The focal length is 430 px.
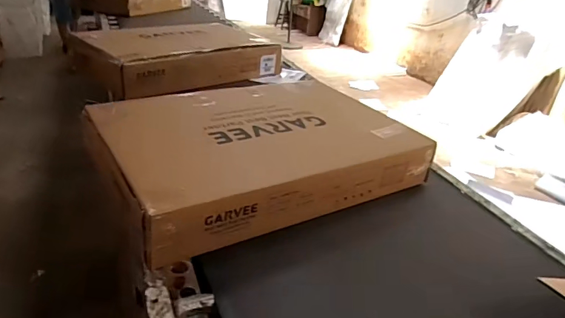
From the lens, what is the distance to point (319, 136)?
1.244m

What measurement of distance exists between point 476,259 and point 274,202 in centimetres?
50.3

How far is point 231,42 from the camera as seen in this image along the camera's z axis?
224.5cm

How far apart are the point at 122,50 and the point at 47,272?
1.048m

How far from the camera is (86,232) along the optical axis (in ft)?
6.711

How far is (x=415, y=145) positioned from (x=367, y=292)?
0.445 meters

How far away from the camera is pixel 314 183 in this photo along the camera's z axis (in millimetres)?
1071

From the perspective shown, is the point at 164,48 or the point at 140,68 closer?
the point at 140,68

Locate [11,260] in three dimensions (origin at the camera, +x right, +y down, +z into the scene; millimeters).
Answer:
(-1226, 459, 1952)

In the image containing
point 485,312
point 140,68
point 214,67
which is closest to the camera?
point 485,312

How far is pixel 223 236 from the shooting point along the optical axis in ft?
3.201

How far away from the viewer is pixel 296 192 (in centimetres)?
105.0

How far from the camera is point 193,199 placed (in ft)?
3.628

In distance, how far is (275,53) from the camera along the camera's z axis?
2.159 meters

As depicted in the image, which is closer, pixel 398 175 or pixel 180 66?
pixel 398 175

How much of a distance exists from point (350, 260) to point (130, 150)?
63.7 centimetres

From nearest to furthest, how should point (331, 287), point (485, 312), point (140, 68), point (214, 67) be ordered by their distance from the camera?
point (485, 312) < point (331, 287) < point (140, 68) < point (214, 67)

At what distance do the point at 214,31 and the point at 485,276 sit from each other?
5.859 ft

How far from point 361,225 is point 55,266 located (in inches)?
58.75

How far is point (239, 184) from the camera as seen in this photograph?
115.7 centimetres

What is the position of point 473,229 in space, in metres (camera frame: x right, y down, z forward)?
(0.485, 0.177, 1.095)

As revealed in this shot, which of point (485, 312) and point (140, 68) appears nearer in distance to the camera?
point (485, 312)

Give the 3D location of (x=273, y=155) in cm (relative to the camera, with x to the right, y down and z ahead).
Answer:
(-2.6, -0.9, 119.6)
